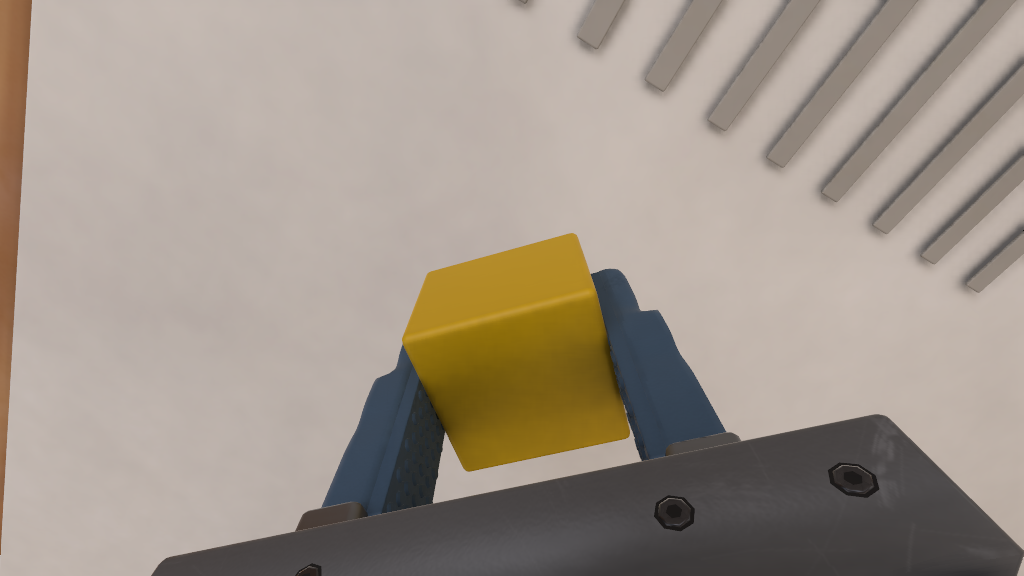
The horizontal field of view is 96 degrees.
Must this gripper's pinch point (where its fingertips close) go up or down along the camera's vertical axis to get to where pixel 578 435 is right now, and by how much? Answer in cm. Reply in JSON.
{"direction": "down", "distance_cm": 3.1}

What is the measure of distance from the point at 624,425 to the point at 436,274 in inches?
2.79

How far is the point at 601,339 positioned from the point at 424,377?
0.046 m

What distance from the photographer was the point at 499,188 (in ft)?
0.835

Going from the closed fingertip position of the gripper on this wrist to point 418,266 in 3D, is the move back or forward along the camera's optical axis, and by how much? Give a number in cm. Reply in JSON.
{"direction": "forward", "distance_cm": 12.2}

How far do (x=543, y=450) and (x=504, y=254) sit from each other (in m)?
0.059

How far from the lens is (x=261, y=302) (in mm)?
287

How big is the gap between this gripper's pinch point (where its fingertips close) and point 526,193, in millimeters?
119

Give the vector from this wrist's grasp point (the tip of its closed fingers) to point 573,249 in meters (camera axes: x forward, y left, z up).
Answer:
(-0.024, -0.015, 0.021)

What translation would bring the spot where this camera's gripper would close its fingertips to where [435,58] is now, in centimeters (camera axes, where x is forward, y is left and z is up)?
(7.1, 4.0, 12.2)

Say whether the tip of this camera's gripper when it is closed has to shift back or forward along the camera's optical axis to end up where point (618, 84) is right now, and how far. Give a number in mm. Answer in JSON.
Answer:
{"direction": "forward", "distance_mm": 76}

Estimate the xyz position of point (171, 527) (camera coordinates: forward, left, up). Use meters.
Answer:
(0.385, 0.284, -0.200)

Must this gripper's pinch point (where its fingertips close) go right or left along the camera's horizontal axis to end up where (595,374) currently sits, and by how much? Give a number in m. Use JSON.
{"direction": "right", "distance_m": 0.019}

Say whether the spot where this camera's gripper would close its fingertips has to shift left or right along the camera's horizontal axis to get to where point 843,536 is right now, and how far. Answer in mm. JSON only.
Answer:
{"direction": "right", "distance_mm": 33}

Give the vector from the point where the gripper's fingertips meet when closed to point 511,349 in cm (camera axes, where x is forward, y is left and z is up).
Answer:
(-3.9, 0.3, -0.5)

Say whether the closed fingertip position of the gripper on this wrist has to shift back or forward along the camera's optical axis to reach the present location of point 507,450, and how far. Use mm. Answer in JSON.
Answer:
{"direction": "back", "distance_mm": 23}

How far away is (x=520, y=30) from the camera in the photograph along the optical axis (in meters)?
0.220

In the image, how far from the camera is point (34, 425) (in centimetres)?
33.3

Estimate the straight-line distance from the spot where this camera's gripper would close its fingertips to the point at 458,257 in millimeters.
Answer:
127

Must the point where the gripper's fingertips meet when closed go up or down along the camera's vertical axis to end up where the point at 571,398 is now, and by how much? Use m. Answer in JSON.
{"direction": "down", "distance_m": 0.019}
